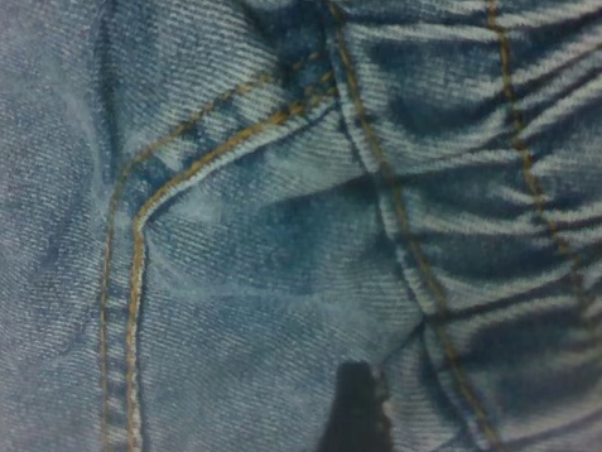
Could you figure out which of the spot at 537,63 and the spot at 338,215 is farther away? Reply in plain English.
The spot at 338,215 is deeper.
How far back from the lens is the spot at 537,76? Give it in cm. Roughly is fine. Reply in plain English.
Depth: 14 centimetres.
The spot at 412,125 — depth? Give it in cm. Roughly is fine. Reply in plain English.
Its depth is about 15 centimetres.
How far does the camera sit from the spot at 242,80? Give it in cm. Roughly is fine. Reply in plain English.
15 centimetres from the camera.
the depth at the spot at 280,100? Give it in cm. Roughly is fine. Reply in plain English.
Somewhere near 16 centimetres.
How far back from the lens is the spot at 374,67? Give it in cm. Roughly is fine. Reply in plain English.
Roughly 15 centimetres from the viewpoint.
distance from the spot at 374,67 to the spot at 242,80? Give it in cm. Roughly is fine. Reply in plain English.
approx 3 centimetres
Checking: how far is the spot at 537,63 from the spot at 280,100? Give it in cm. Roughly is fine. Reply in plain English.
Just about 5 centimetres.
